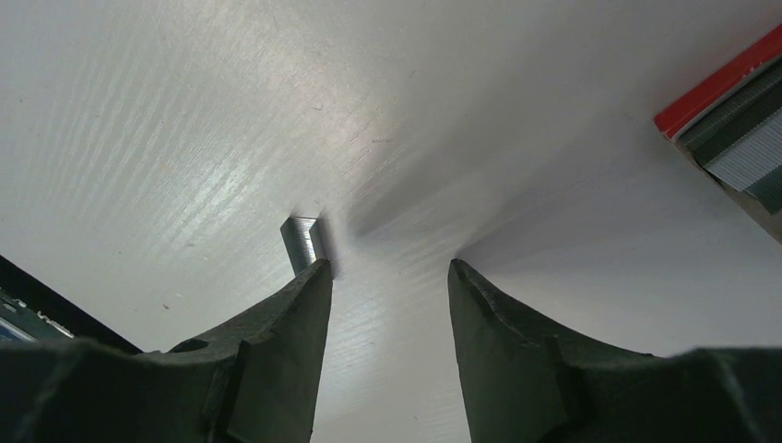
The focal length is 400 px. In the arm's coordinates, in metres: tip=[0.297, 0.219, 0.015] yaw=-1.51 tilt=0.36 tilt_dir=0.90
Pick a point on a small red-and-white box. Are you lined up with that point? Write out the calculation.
Small red-and-white box: pixel (733, 111)
Spot straight below the gripper: (394, 253)
Error right in the image: about 0.083 m
Error up in the image: about 0.069 m
Image right, in the arm's axes = (cos(yaw), sin(yaw)) = (cos(-1.51), sin(-1.51)) = (0.061, -0.998)
Image up, in the arm's axes = (-sin(yaw), cos(yaw)) = (0.998, 0.061)
Move = error right * image right + error up * image up = 0.083 * (0.061, -0.998) + 0.069 * (0.998, 0.061) = (0.074, -0.079) m
Target = tip + move = (0.297, 0.219) + (0.074, -0.079) = (0.371, 0.140) m
Distance to move = sqrt(0.074^2 + (-0.079)^2) = 0.108 m
Lined up (within 0.02 m)? 0.108 >= 0.02, so no
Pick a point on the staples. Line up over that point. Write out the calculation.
Staples: pixel (303, 244)
Spot straight below the gripper: (394, 253)
Error right in the image: about -0.037 m
Error up in the image: about -0.002 m
Image right, in the arm's axes = (cos(yaw), sin(yaw)) = (cos(-1.51), sin(-1.51)) = (0.061, -0.998)
Image up, in the arm's axes = (-sin(yaw), cos(yaw)) = (0.998, 0.061)
Move = error right * image right + error up * image up = -0.037 * (0.061, -0.998) + (-0.002) * (0.998, 0.061) = (-0.004, 0.037) m
Target = tip + move = (0.297, 0.219) + (-0.004, 0.037) = (0.293, 0.256) m
Distance to move = sqrt((-0.004)^2 + 0.037^2) = 0.037 m
Already lined up (within 0.02 m)? 0.037 >= 0.02, so no
